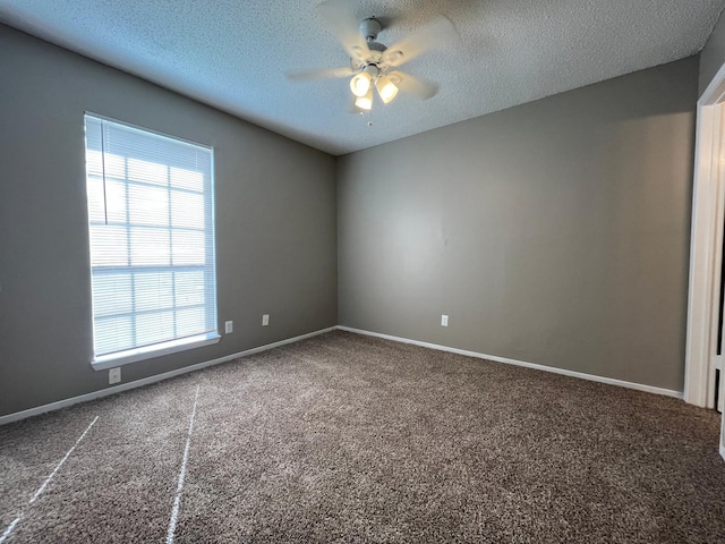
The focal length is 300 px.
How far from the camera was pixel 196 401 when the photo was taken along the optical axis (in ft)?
7.48

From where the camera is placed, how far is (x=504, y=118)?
301 cm

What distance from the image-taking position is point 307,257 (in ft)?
13.3

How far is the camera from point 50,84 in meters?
2.07

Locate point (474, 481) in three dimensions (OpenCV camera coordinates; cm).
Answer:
(55, 103, 148)

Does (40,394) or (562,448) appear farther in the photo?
(40,394)

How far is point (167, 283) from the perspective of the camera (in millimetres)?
2744

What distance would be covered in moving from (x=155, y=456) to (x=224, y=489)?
0.54 metres

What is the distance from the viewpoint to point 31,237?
6.61ft

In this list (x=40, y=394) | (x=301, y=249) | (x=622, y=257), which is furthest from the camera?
(x=301, y=249)

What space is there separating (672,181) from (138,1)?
377 centimetres

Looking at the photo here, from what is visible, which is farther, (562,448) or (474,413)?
(474,413)

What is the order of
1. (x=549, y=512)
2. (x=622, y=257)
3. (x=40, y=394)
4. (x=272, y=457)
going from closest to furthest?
(x=549, y=512), (x=272, y=457), (x=40, y=394), (x=622, y=257)

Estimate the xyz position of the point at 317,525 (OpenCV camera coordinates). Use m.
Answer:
(-0.18, 1.04, 1.23)

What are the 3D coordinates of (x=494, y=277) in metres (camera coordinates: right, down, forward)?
(1.38, 0.05, 3.15)

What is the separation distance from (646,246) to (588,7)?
1.76 m

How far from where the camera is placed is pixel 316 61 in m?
2.21

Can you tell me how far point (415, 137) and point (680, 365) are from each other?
3.25 meters

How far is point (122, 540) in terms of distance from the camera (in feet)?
3.81

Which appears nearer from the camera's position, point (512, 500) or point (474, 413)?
point (512, 500)

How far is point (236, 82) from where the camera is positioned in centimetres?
248

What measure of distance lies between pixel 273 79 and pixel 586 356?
358 cm

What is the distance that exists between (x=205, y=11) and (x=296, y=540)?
8.93 feet
